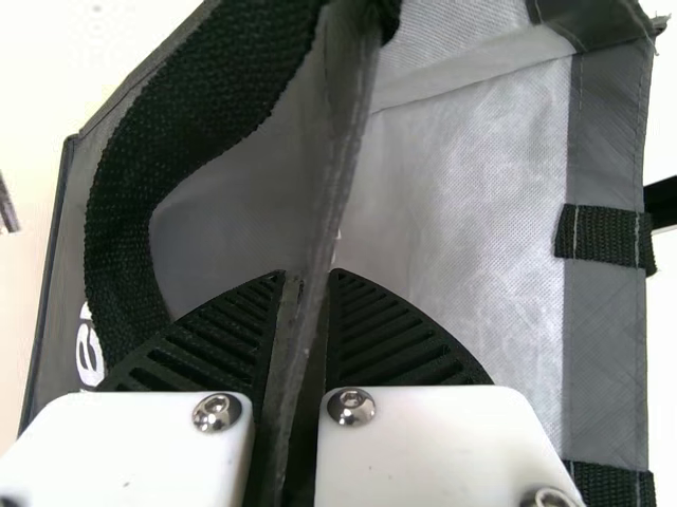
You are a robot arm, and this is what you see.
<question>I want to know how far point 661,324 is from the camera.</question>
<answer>Point 661,324 sits about 34.1 centimeters away.</answer>
